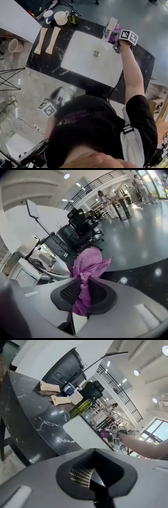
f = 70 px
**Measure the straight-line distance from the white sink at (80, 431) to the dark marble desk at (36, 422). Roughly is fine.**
Somewhere around 0.2 meters.

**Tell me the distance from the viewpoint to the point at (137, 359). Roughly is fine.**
2.4 meters, roughly.

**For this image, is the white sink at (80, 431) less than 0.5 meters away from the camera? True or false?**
true

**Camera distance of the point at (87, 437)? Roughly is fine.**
About 0.4 meters from the camera.

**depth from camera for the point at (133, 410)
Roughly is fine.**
I'd estimate 4.8 meters.

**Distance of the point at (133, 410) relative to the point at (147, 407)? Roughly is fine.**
It comes to 1.4 meters.

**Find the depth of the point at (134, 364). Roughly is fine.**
The depth is 2.8 meters.

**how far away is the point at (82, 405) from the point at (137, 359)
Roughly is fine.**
Around 5.8 meters.

